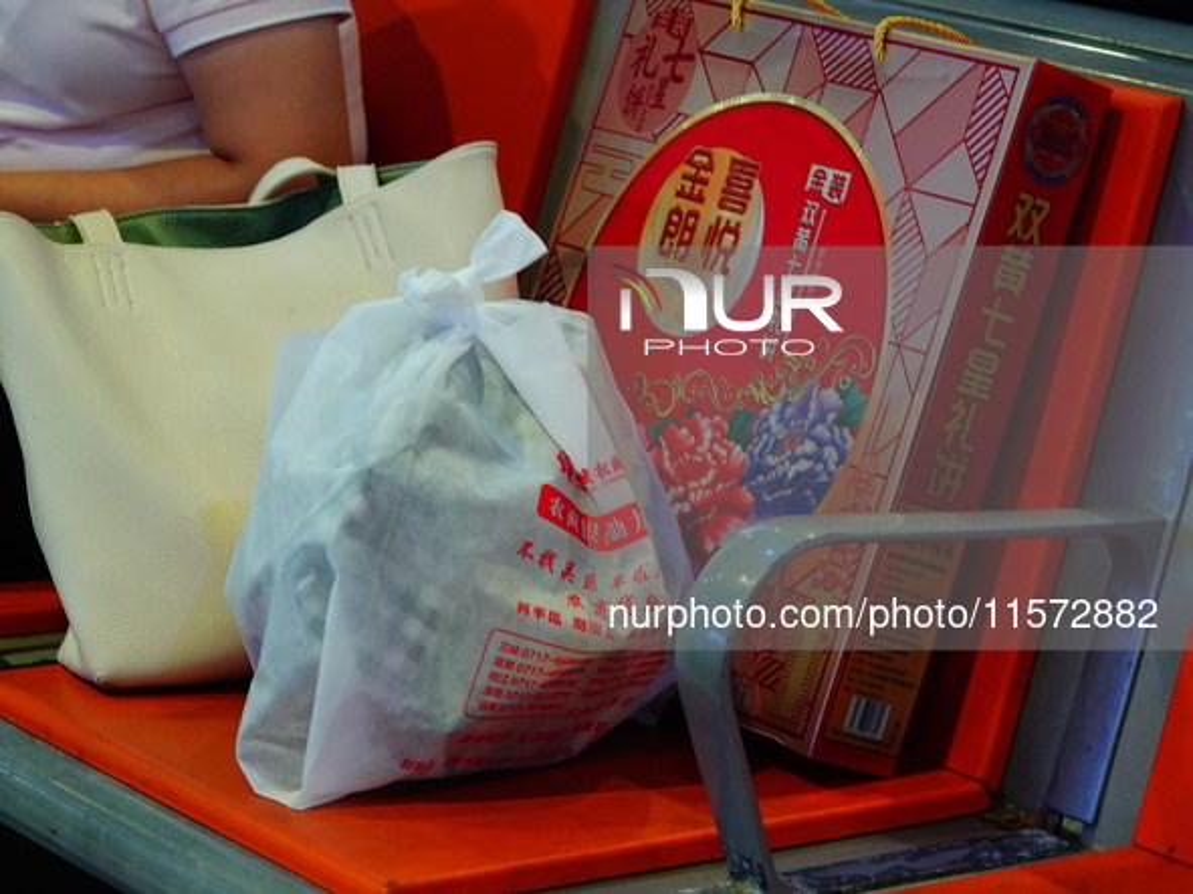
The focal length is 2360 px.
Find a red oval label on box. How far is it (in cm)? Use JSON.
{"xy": [745, 309], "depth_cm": 159.1}
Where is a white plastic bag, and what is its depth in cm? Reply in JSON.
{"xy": [445, 543], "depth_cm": 136.3}
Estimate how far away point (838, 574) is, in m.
1.501
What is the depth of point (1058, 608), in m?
1.513
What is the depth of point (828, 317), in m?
1.549
